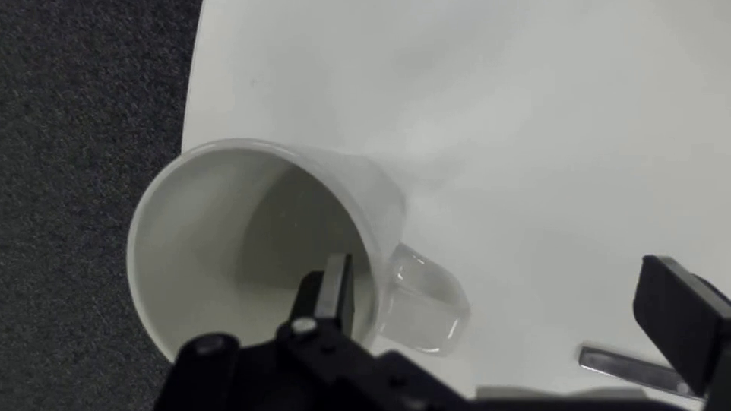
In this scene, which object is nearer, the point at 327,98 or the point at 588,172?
the point at 588,172

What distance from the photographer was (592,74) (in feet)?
0.748

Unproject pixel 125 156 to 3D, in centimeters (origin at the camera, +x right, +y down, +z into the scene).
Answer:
(-52.1, -10.6, 116.0)

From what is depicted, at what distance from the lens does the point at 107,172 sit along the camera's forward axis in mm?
1181

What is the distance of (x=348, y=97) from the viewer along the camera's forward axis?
0.259 metres

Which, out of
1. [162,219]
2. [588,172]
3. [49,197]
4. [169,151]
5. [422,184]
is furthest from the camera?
[49,197]

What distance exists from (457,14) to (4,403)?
5.370 ft

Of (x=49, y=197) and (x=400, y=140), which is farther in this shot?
(x=49, y=197)

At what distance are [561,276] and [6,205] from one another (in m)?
1.392

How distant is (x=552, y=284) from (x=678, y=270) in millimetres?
106

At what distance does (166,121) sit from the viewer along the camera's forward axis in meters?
1.118

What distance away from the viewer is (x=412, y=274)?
0.859 feet

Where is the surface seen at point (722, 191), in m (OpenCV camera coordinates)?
(0.158, -0.006, 0.223)

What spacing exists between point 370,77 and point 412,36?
27 mm

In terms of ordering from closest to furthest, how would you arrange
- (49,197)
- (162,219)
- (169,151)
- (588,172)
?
(162,219)
(588,172)
(169,151)
(49,197)

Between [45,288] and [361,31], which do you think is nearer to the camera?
[361,31]

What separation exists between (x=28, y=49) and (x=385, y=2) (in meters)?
1.210

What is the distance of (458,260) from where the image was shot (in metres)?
0.260

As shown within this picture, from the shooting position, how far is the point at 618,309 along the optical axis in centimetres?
24.4

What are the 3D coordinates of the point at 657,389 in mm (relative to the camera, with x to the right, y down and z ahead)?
(141, 89, 243)

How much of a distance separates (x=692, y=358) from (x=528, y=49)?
6.02 inches

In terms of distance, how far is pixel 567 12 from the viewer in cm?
22.6

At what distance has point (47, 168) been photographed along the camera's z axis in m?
1.220
